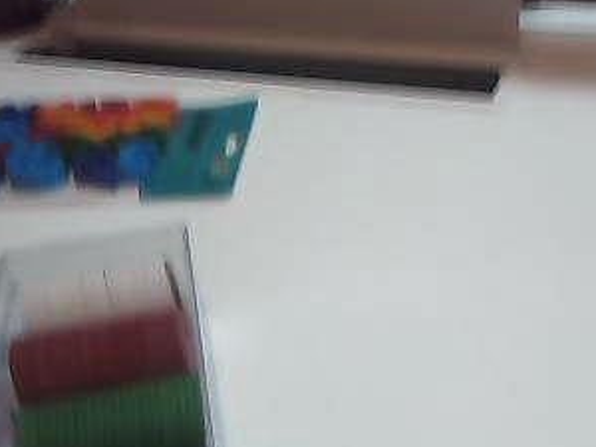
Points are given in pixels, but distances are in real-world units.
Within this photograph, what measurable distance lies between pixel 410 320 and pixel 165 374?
114 millimetres

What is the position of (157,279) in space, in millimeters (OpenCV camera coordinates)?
(-54, 22, 358)

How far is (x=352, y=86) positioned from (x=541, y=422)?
1.119 feet

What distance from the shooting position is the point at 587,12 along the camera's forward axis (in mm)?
665

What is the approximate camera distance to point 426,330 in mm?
375

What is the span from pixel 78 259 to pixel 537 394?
0.617ft

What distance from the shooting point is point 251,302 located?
0.406 m

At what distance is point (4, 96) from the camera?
648mm

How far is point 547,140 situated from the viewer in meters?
0.519

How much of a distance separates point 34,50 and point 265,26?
0.178 m

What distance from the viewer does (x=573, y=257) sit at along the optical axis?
0.411 metres

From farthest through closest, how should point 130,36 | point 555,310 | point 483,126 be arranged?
point 130,36 → point 483,126 → point 555,310

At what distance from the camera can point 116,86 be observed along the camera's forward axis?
651mm

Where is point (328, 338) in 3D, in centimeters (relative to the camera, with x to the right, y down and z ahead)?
(1.3, 4.8, 37.7)

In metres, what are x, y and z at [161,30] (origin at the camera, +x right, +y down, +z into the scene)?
(-0.108, -0.154, 0.749)

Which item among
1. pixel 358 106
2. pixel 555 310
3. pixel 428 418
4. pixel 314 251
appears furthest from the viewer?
pixel 358 106

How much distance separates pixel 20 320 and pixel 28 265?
25 millimetres

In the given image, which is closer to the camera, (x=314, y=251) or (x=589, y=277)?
(x=589, y=277)

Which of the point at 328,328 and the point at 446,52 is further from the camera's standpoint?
the point at 446,52

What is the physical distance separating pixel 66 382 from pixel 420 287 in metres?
0.162

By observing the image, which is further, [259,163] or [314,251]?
[259,163]

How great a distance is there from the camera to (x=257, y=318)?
395mm

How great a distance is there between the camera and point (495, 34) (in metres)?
0.646
